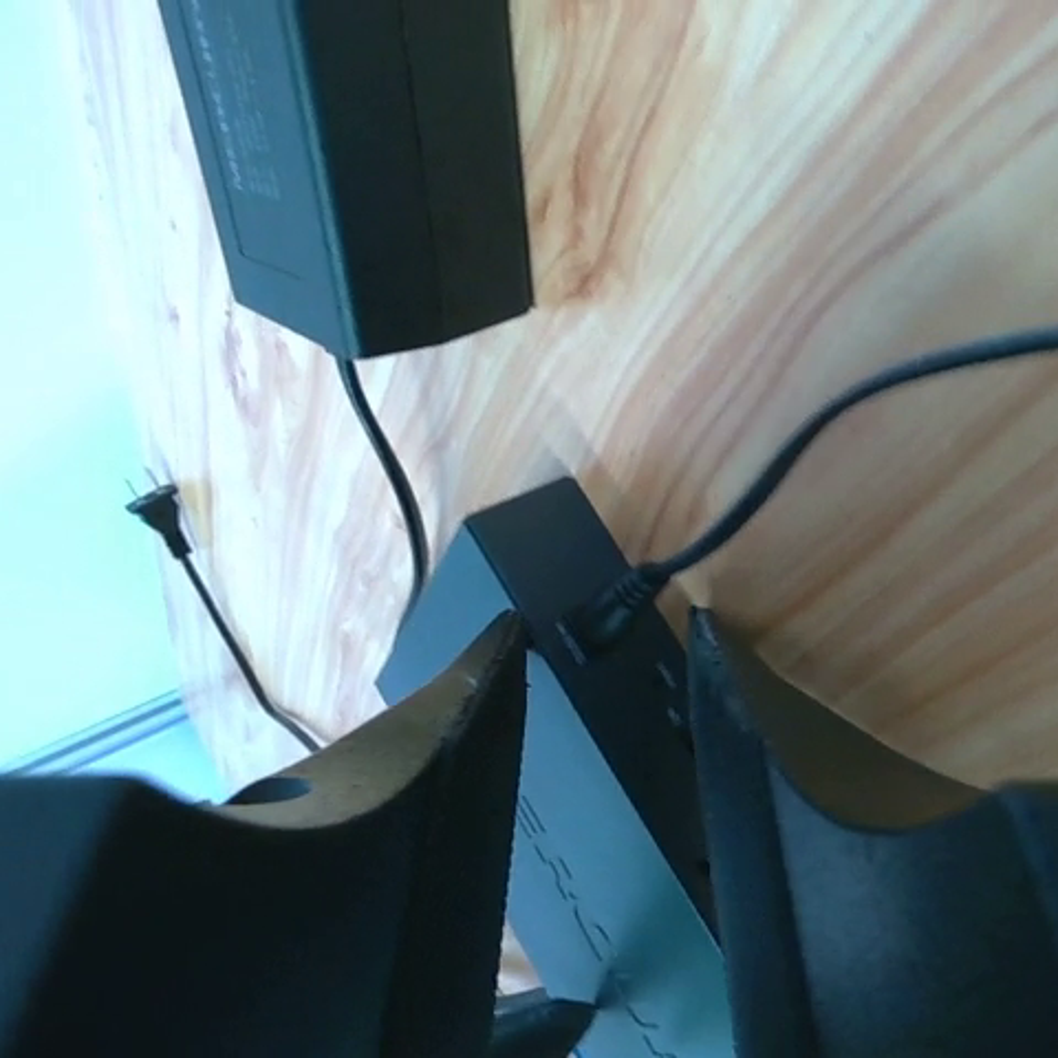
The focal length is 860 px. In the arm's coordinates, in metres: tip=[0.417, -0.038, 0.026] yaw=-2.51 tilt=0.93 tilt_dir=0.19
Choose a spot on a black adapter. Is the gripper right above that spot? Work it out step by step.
Black adapter: at (353, 122)
Spot straight below the gripper: (610, 641)
Error right in the picture: about -0.036 m
Error up in the picture: about 0.082 m
Picture right, in the arm's axes = (cos(yaw), sin(yaw)) = (cos(-2.51), sin(-2.51)) = (-0.807, -0.590)
Picture up, in the arm's axes = (-sin(yaw), cos(yaw)) = (0.590, -0.807)
Move = error right * picture right + error up * picture up = -0.036 * (-0.807, -0.590) + 0.082 * (0.590, -0.807) = (0.077, -0.045) m
New position = tip + move = (0.417, -0.038) + (0.077, -0.045) = (0.494, -0.083) m
Length of the move = sqrt(0.077^2 + (-0.045)^2) = 0.089 m
Lined up (within 0.02 m)? 0.089 >= 0.02, so no
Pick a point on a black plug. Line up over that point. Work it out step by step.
Black plug: at (157, 508)
Spot straight below the gripper: (610, 641)
Error right in the picture: about -0.421 m
Error up in the picture: about -0.145 m, ignoring height (the point only appears above the landing spot because of the viewpoint)
Picture right, in the arm's axes = (cos(yaw), sin(yaw)) = (cos(-2.51), sin(-2.51)) = (-0.807, -0.590)
Picture up, in the arm's axes = (-sin(yaw), cos(yaw)) = (0.590, -0.807)
Move = error right * picture right + error up * picture up = -0.421 * (-0.807, -0.590) + (-0.145) * (0.590, -0.807) = (0.254, 0.365) m
New position = tip + move = (0.417, -0.038) + (0.254, 0.365) = (0.671, 0.327) m
Length of the move = sqrt(0.254^2 + 0.365^2) = 0.445 m
Lined up already (within 0.02 m)? 0.445 >= 0.02, so no
